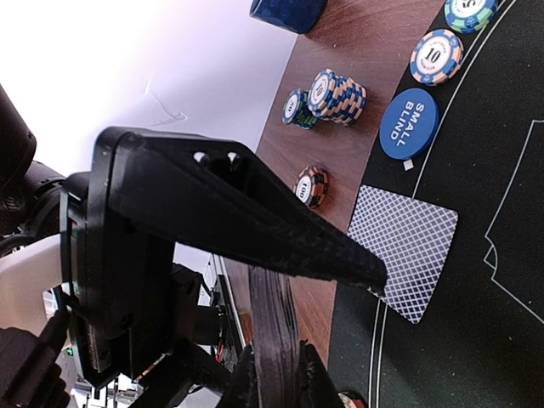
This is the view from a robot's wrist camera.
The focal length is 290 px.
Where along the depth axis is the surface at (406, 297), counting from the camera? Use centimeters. Somewhere near 14.1 centimeters.
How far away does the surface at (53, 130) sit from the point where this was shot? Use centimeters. Maybe 42.0 centimeters.
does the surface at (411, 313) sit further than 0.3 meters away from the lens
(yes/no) no
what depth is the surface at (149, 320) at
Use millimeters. The depth is 114 millimeters.
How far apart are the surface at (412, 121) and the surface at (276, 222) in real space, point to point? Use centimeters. Estimated: 13.2 centimeters.
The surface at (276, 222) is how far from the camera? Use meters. Maybe 0.074 meters.
